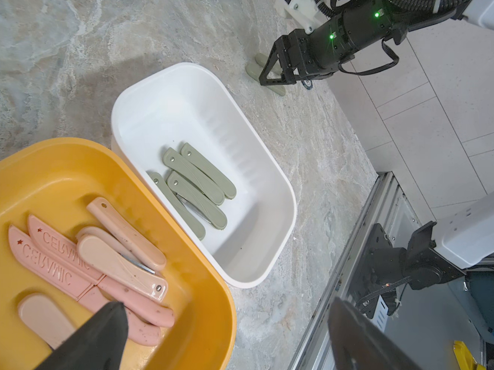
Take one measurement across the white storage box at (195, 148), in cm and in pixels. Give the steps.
True size ≈ 24.1 cm
Edge pixels: (138, 82), (282, 249)
Apparent size = sqrt((282 - 138)^2 + (249 - 82)^2) = 221 px
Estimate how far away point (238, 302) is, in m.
0.32
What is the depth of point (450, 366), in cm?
57.0
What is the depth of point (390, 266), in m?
0.46
